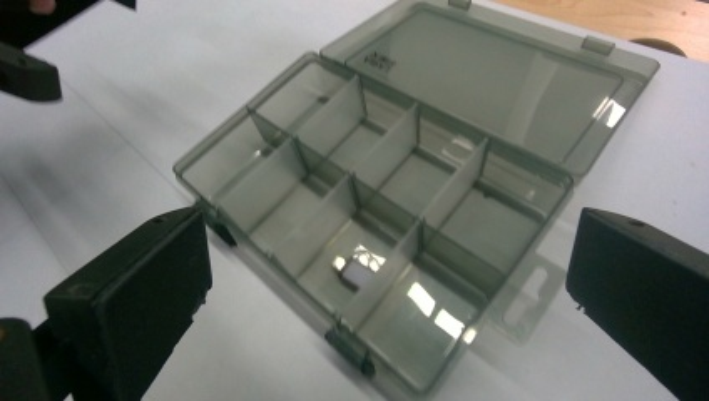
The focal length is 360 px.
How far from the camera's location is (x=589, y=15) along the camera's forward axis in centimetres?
32.0

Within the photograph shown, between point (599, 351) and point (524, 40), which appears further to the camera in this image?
point (524, 40)

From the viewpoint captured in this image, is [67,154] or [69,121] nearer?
[67,154]

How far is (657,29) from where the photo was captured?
300 mm

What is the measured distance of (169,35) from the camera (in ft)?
1.25

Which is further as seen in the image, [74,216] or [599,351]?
[74,216]

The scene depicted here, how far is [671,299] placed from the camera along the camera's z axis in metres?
0.07

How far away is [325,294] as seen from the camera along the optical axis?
0.702ft

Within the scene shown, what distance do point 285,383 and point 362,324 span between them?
0.169 ft

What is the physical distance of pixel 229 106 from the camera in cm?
31.3

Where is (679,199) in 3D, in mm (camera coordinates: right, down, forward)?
(189, -1, 208)

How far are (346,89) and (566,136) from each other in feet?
0.49

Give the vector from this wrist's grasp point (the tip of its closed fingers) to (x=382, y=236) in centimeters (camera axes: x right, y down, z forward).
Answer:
(0.9, 1.4, 11.4)

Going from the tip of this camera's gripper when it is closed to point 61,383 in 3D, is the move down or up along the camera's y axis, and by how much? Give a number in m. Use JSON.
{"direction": "down", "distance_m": 0.019}

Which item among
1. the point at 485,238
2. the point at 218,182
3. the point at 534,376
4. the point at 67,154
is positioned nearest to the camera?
the point at 534,376

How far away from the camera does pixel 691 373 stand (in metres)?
0.06

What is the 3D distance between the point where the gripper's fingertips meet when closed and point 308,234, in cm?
9.8

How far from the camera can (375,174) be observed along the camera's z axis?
228 mm

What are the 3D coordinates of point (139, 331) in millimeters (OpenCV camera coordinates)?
(-38, 23, 63)

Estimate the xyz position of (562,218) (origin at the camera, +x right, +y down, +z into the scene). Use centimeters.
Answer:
(12.5, 1.0, 21.4)

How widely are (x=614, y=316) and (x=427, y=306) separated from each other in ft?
0.42

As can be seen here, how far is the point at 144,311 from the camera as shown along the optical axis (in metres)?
0.07

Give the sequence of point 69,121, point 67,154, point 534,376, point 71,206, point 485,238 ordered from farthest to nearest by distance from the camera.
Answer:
point 69,121 → point 67,154 → point 71,206 → point 485,238 → point 534,376

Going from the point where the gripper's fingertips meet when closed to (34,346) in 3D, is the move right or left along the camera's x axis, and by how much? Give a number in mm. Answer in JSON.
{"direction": "left", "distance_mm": 55}

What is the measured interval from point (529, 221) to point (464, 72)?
13.4cm

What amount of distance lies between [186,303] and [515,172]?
21.4cm

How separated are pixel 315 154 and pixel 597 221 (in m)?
0.16
